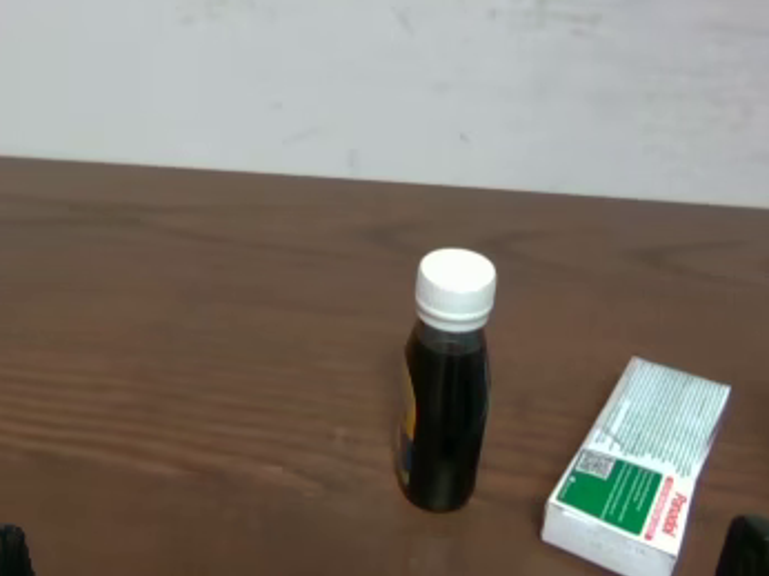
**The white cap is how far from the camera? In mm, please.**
Approx. 269 mm.

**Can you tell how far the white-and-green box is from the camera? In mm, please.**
Approx. 284 mm.

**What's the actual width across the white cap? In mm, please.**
Approx. 29 mm.

